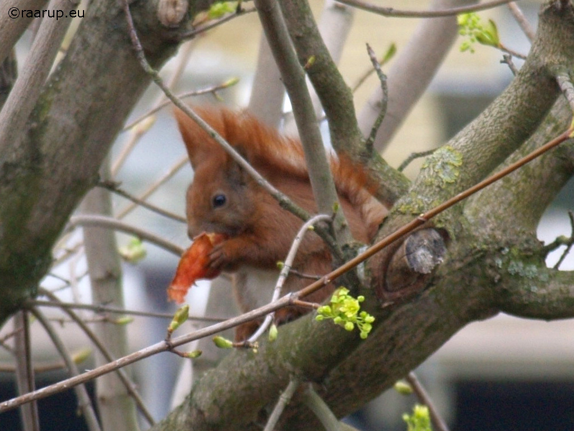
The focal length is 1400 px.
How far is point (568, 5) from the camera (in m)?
0.774
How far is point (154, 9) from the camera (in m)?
0.834
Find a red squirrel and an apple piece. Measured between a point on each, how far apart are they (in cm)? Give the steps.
Red squirrel: pixel (261, 210), depth ≈ 107.0 cm
Apple piece: pixel (194, 265), depth ≈ 101.2 cm
Gap in the image plane ≈ 6.2 cm
Depth gap = 107.0 - 101.2 = 5.8 cm
Straight-line distance = sqrt(gap in the image plane^2 + depth gap^2) = sqrt(6.2^2 + 5.8^2) = 8.5 cm
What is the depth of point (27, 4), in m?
0.697
